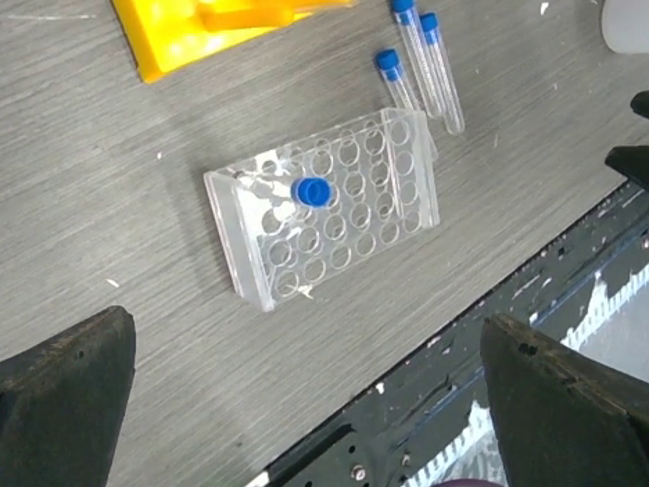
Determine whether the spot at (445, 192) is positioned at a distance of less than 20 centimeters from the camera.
No
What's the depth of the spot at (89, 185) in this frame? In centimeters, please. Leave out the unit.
28.9
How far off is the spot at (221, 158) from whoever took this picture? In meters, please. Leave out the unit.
0.326
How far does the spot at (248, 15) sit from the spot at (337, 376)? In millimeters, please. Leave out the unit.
244
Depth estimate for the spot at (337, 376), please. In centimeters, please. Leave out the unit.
41.7
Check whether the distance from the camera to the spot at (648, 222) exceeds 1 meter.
No
